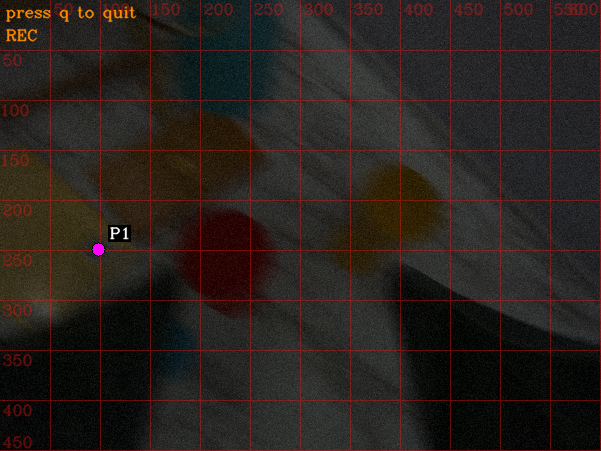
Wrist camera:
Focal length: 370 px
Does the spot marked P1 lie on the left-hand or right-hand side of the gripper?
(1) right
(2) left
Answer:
(2) left
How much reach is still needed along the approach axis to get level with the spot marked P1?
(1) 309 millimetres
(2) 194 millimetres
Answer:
(2) 194 millimetres
